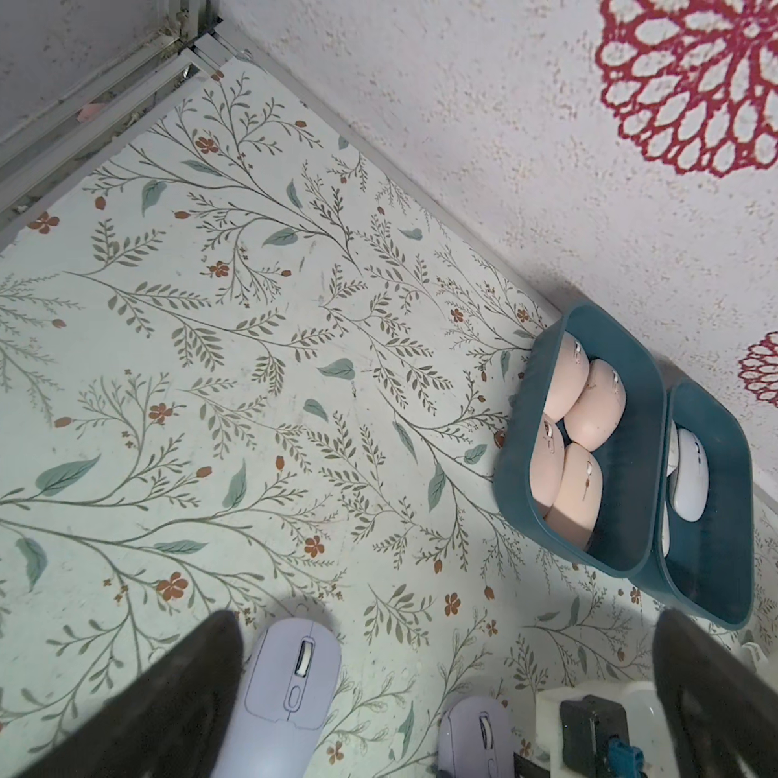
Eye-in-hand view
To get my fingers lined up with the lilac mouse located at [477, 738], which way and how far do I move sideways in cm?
right by 1.9
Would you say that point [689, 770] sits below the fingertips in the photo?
yes
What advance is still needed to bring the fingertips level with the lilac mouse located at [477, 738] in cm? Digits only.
12.0
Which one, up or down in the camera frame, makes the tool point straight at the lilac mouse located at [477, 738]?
down
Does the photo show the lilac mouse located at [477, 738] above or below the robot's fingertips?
below
